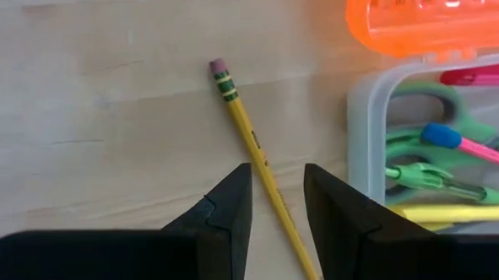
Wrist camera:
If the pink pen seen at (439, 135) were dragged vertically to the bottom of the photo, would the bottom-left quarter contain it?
No
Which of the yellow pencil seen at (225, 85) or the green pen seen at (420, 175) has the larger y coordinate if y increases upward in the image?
The yellow pencil
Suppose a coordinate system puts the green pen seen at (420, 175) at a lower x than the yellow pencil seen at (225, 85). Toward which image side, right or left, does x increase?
Left
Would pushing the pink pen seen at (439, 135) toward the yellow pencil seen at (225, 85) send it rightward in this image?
No
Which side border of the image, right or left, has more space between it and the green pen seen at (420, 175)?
Left
